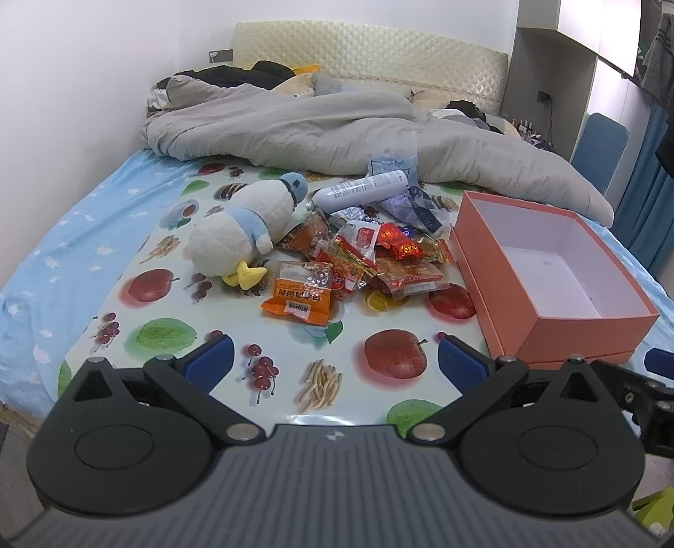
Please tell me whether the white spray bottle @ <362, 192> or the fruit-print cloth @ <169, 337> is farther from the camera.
white spray bottle

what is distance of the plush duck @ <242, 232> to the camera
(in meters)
0.451

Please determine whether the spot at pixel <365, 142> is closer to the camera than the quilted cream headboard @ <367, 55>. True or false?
True.

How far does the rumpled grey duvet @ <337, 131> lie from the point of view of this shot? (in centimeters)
83.3

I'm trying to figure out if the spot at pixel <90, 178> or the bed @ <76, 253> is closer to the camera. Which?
bed @ <76, 253>

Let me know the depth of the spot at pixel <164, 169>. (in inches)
32.7

